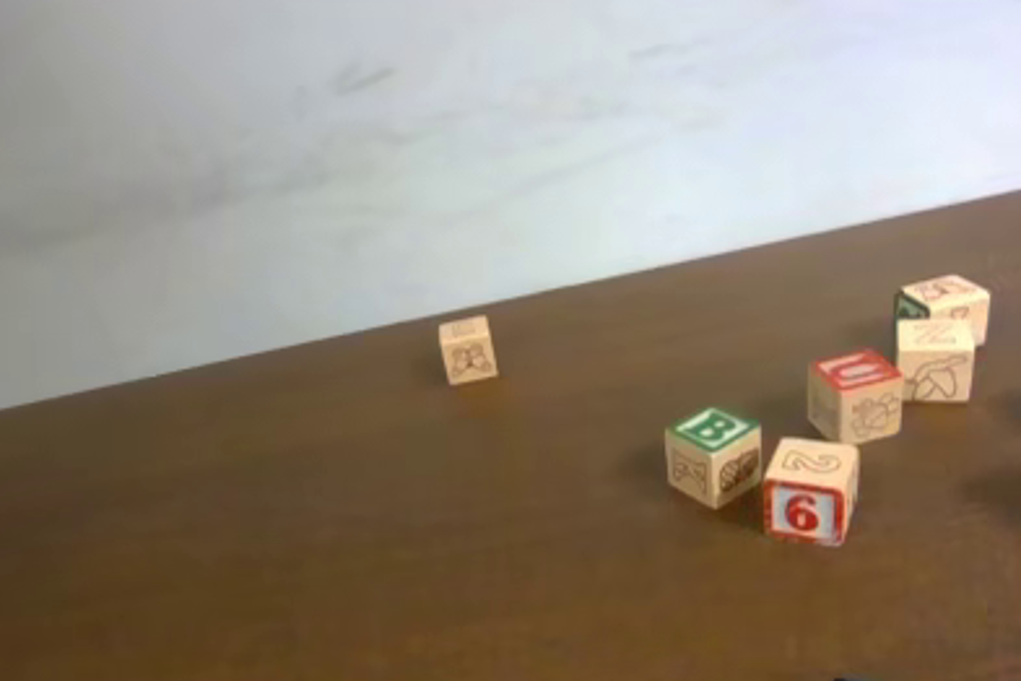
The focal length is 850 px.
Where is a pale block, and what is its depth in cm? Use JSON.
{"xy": [811, 476], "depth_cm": 32.9}
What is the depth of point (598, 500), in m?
0.396
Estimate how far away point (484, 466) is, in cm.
44.4
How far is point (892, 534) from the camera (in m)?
0.336
